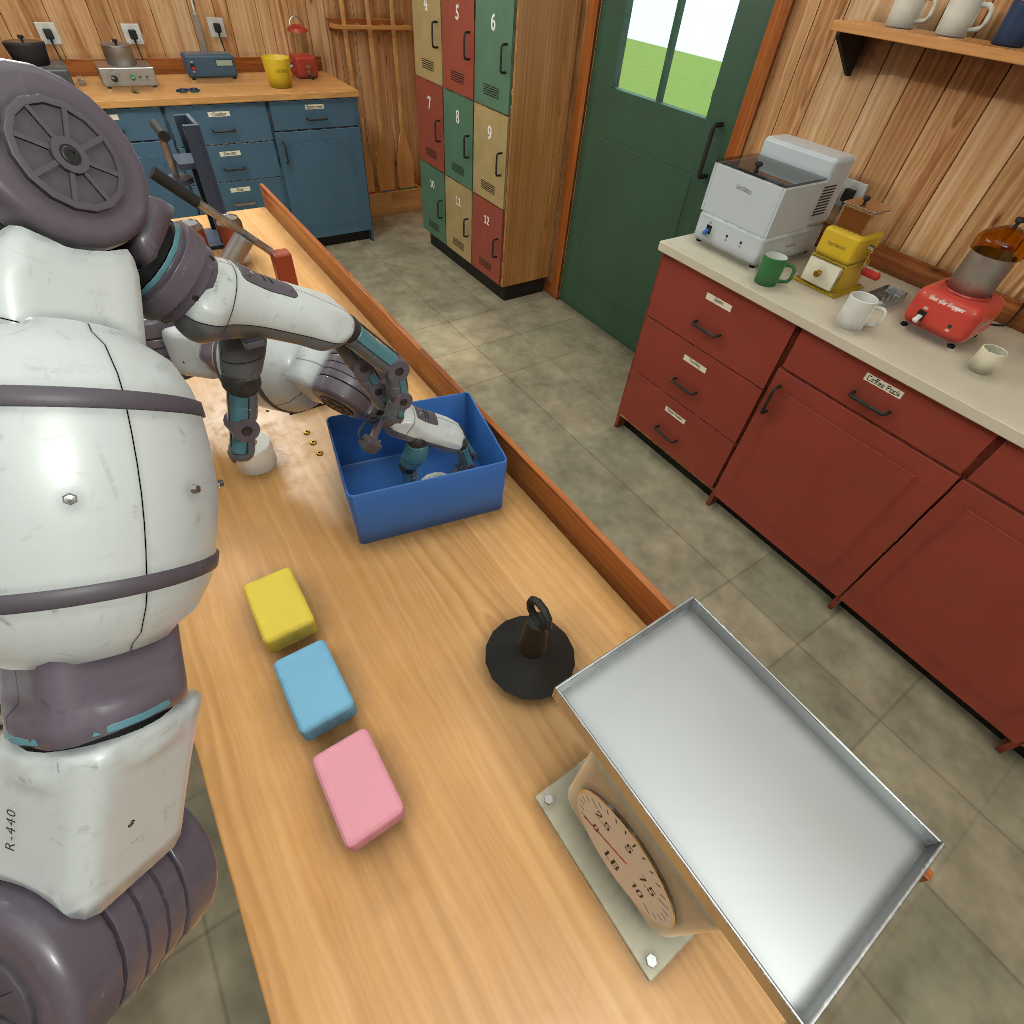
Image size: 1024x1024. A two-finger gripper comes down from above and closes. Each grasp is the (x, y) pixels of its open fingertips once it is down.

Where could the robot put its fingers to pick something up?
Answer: [[322, 813], [394, 767]]

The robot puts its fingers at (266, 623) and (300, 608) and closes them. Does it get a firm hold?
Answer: No

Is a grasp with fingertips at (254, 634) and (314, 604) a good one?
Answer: Yes

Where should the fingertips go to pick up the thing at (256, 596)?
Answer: [[250, 627], [312, 599]]

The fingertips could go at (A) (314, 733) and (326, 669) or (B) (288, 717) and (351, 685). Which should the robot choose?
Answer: B

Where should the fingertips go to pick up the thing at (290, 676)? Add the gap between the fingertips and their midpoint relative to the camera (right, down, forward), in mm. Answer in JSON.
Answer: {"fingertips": [[282, 710], [349, 674]], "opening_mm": 90, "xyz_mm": [-258, 238, 681]}

